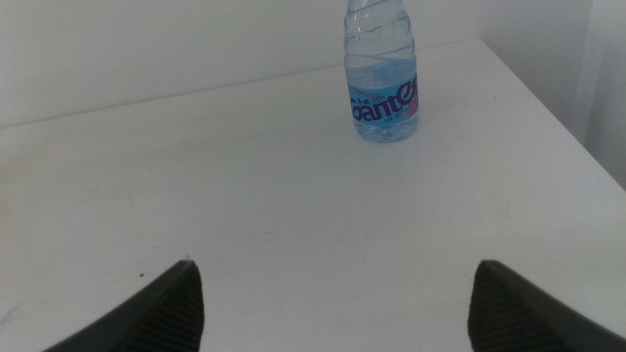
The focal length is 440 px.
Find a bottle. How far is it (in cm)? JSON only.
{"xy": [379, 44], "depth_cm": 37.4}
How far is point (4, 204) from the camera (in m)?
0.466
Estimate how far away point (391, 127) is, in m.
0.415
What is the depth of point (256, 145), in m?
0.477
